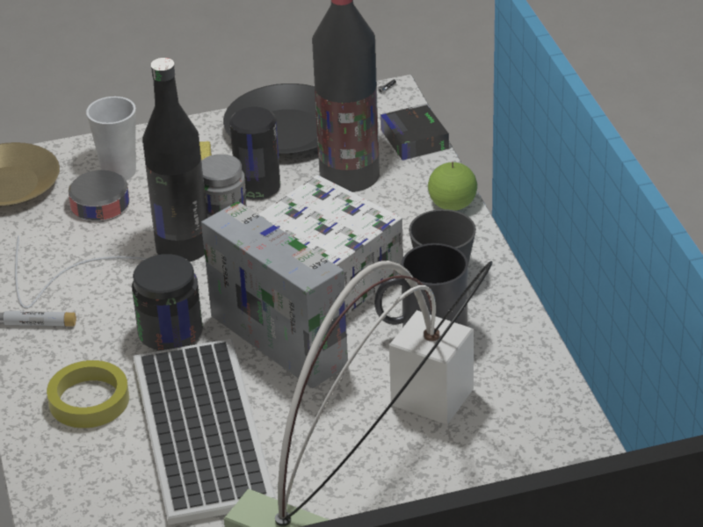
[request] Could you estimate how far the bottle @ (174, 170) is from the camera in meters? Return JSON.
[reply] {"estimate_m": 2.58}
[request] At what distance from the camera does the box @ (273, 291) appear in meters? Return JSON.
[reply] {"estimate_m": 2.43}
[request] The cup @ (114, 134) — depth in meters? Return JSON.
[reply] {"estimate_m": 2.77}
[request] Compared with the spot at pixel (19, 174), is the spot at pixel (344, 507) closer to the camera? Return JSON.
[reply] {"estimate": true}
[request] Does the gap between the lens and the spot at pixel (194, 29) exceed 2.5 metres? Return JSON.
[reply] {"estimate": true}
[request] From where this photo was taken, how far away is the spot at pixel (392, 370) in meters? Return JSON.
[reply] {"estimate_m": 2.40}
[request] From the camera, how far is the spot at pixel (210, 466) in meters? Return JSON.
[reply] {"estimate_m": 2.34}
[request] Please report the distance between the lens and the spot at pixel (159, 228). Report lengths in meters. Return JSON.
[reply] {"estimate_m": 2.65}
